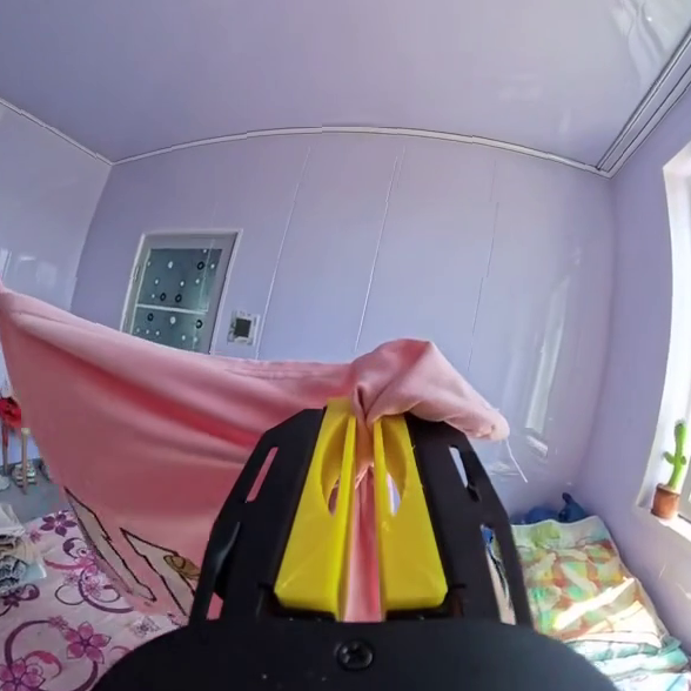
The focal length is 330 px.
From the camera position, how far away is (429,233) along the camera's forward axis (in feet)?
5.945

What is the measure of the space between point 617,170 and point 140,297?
135.48 inches

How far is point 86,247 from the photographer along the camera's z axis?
8.499ft

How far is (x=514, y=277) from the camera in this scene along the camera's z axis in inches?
65.94

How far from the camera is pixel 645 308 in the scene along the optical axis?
3.982 ft

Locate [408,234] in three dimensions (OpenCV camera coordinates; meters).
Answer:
(0.350, -0.641, 1.839)

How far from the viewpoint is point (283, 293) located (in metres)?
2.007

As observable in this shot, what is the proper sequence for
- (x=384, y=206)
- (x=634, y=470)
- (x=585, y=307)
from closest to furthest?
(x=634, y=470) → (x=585, y=307) → (x=384, y=206)

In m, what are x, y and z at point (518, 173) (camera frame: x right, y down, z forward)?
(1.012, -1.075, 1.715)

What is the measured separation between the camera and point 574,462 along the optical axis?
1489mm

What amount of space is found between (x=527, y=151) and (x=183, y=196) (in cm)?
239.9

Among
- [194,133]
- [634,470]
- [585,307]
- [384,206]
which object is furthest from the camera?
[194,133]

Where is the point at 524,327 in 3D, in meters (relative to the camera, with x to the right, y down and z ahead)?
(0.962, -0.124, 1.636)

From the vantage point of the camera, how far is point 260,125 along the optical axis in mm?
2096

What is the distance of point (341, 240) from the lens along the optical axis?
1936 millimetres

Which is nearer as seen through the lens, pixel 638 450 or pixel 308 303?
pixel 638 450

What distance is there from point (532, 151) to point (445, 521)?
236.3cm

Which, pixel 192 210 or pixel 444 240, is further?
pixel 192 210

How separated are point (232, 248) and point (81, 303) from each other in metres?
1.736

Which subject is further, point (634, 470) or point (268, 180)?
point (268, 180)

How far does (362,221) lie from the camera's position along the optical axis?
191.3 cm

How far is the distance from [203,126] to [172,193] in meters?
0.573

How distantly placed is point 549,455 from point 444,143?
6.384ft
